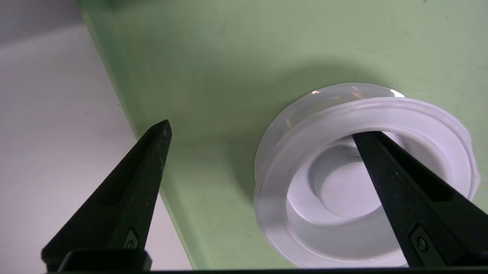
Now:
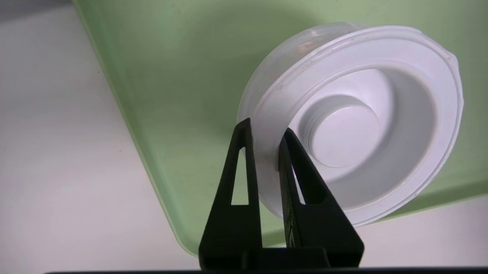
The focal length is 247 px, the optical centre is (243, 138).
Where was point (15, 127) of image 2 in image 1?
[28, 163]
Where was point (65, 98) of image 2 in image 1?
[82, 134]
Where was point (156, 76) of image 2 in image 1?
[190, 113]
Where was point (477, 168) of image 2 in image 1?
out of view
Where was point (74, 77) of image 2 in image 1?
[92, 110]
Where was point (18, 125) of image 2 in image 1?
[31, 161]
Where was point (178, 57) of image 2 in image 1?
[220, 91]
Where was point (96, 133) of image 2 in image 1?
hidden
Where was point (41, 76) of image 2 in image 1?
[55, 109]
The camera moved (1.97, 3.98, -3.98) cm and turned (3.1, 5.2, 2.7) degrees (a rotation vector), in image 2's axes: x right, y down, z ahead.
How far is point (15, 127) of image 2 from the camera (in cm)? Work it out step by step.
Match in image 1: (28, 163)
Lens distortion: small
Without the rotation = (28, 163) rotated by (-3.1, -5.2, -2.7) degrees = (-15, 191)
Disparity in y = 191 - 127 = 64 px
Pixels from centre = 191 - 138 = 53 px
Depth = (focal length * move down - pixels from centre * move ahead) / disparity = (247 * 3.98 - 53 * (-3.98)) / 64 = (983.06 - (-210.94)) / 64 = 1194 / 64 = 18.7 cm
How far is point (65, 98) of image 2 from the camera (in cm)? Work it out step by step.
Match in image 1: (82, 134)
Lens distortion: small
Without the rotation = (82, 134) rotated by (-3.1, -5.2, -2.7) degrees = (48, 156)
Disparity in y = 156 - 98 = 58 px
Pixels from centre = 156 - 138 = 18 px
Depth = (focal length * move down - pixels from centre * move ahead) / disparity = (247 * 3.98 - 18 * (-3.98)) / 58 = (983.06 - (-71.64)) / 58 = 1054.7 / 58 = 18.2 cm
